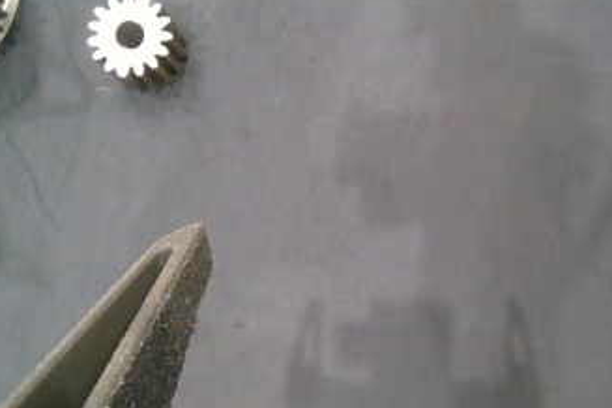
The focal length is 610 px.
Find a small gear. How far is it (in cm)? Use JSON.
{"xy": [137, 42], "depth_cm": 31.2}
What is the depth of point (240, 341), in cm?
32.2
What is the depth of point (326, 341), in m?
0.322
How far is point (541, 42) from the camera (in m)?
0.328
